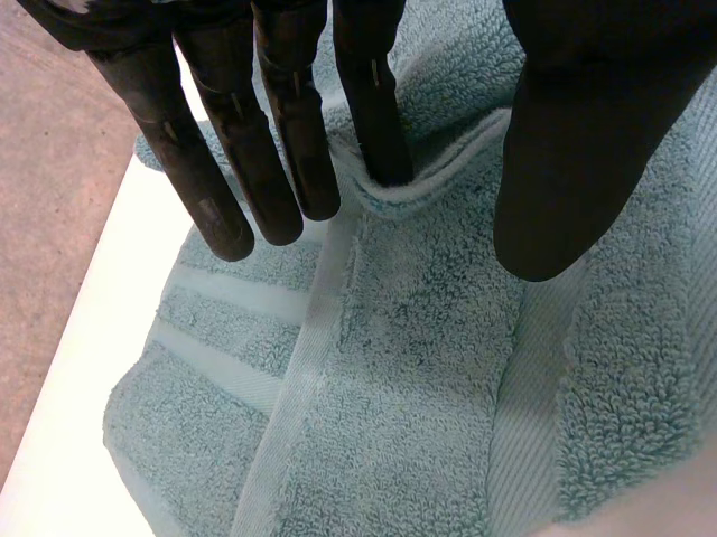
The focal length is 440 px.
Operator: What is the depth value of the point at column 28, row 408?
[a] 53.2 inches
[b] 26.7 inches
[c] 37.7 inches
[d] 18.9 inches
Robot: [d] 18.9 inches
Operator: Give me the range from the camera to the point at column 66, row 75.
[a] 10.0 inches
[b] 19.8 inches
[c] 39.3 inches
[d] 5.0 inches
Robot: [b] 19.8 inches
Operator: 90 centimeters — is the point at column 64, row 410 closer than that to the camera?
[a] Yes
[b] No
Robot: [a] Yes
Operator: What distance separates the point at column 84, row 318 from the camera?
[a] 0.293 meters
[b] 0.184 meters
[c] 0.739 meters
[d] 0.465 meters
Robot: [d] 0.465 meters
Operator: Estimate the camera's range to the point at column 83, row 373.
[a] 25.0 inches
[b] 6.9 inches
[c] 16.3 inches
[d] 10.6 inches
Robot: [c] 16.3 inches
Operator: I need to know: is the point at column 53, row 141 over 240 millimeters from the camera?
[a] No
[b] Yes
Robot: [b] Yes
